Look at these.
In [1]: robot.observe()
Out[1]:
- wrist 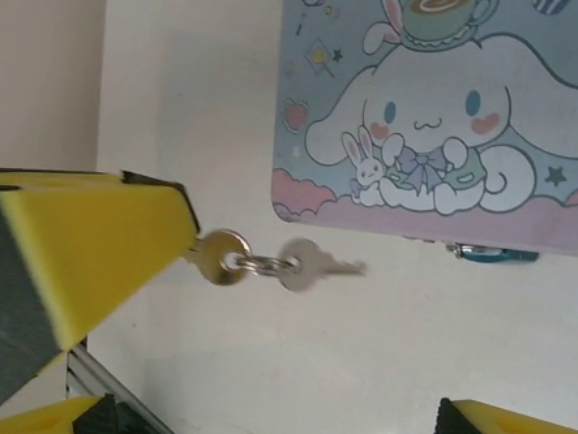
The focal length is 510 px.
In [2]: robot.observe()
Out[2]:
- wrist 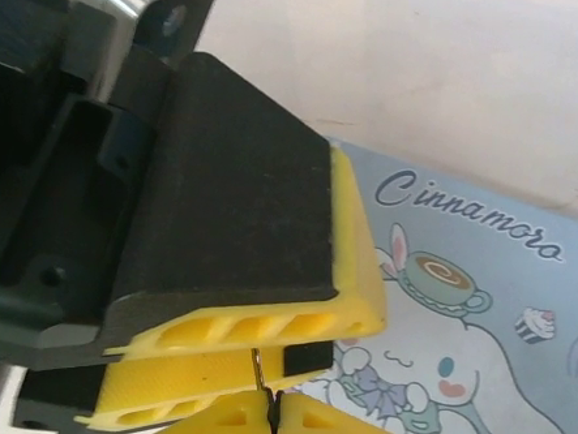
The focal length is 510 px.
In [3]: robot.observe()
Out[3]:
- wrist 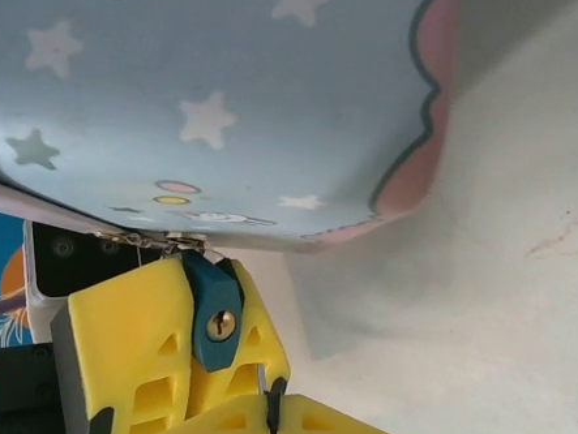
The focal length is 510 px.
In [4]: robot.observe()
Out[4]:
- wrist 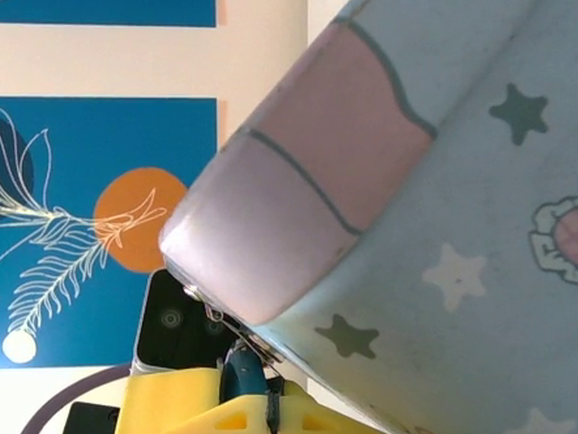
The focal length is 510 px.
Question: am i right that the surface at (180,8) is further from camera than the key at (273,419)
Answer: Yes

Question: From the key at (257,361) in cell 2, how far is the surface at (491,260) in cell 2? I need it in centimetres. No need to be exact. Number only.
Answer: 13

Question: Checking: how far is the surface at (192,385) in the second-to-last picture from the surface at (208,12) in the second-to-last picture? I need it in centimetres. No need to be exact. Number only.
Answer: 10

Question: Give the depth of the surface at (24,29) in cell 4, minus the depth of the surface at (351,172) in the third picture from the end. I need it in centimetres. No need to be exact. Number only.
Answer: 65

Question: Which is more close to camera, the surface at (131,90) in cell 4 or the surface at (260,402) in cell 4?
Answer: surface at (260,402) in cell 4

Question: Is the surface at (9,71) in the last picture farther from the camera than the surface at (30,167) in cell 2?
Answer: Yes

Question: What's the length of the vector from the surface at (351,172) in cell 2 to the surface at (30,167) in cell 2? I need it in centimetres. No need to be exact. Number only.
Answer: 6

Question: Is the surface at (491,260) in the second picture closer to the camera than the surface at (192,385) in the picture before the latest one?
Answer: No

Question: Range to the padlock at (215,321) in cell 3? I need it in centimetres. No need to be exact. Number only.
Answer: 12

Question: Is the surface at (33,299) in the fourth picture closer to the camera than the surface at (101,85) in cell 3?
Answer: No

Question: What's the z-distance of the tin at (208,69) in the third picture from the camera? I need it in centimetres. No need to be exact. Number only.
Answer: 7

